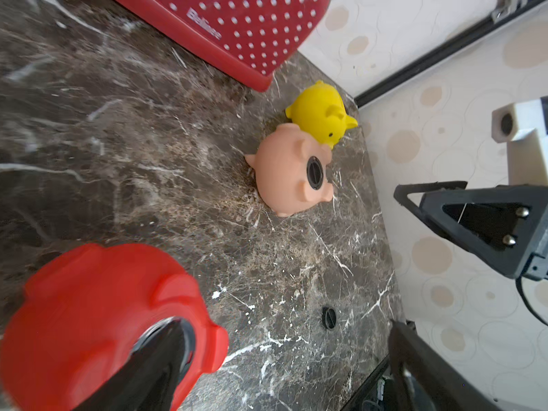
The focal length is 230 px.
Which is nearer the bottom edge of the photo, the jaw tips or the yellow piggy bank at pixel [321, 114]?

The jaw tips are nearer the bottom of the photo than the yellow piggy bank at pixel [321, 114].

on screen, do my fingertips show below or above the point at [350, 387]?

In the frame, the fingertips are above the point at [350, 387].

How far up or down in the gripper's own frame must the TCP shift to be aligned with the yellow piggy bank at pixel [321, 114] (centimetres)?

The gripper should go 3.8 cm up.

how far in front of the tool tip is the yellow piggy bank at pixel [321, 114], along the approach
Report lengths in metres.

That'd be 0.373 m.

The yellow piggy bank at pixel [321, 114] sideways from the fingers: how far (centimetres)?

About 6.5 cm right.

